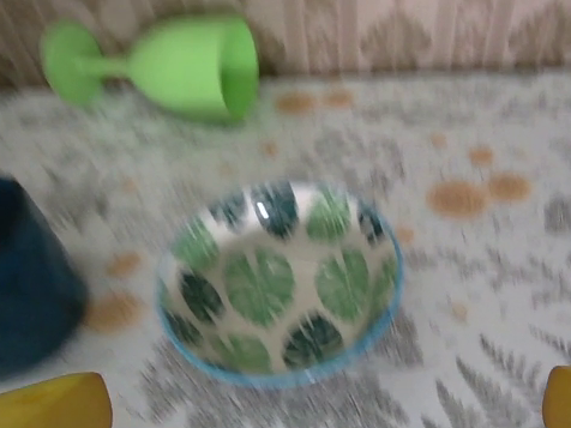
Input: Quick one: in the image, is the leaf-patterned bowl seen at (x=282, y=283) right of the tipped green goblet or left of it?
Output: Right.
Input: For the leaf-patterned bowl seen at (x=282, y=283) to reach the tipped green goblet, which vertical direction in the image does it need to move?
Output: Up.
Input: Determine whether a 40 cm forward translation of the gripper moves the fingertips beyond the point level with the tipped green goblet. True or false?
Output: True.
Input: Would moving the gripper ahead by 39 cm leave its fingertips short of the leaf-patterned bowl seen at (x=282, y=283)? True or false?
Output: False.
